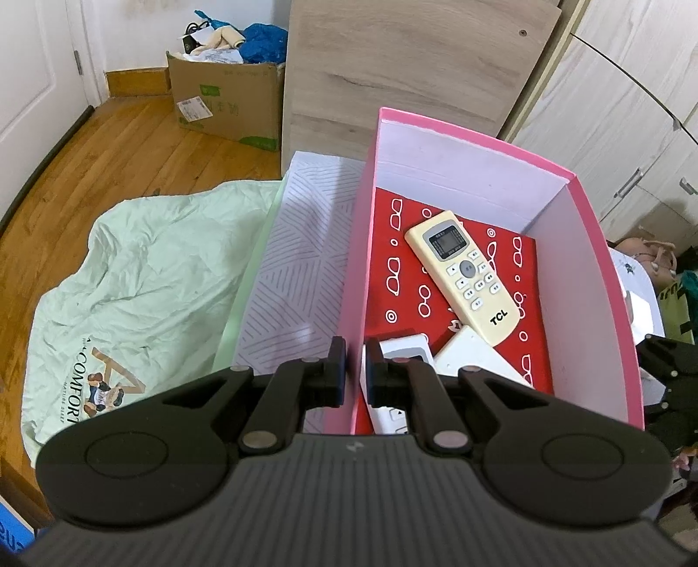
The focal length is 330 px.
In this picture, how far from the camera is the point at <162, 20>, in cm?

68.3

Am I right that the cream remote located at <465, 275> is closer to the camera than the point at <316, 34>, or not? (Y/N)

Y.

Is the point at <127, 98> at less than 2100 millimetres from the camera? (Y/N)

Y.

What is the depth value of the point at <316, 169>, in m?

0.317

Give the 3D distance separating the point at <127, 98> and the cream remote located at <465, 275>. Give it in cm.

134.0

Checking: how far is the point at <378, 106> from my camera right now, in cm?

58.7

